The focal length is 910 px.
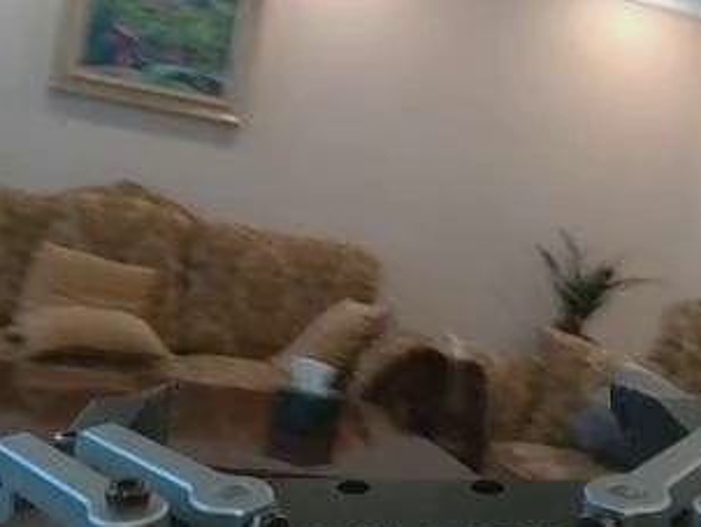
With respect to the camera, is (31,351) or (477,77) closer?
(31,351)

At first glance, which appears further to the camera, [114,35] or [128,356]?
[114,35]

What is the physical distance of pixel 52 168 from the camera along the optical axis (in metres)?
3.605

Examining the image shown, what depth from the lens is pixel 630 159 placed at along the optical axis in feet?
14.083

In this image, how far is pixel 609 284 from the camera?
3.875 meters

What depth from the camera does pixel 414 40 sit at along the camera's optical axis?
3.975 m

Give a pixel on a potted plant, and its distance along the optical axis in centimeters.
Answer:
(574, 286), 399.9 centimeters

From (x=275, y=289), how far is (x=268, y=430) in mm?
1534

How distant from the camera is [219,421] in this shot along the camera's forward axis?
203.3 centimetres

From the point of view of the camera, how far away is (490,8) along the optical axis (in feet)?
13.340

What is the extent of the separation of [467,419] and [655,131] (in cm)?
207.0

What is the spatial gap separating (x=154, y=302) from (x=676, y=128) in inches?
103.16

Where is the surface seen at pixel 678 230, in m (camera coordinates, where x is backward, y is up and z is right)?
(-4.383, 0.160, 1.588)

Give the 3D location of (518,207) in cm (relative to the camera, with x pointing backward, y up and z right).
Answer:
(-415.0, 25.8, 76.9)

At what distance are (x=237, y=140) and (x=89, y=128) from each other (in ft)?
1.977

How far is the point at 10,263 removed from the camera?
3285 millimetres

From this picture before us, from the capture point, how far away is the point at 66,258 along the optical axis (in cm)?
329.2
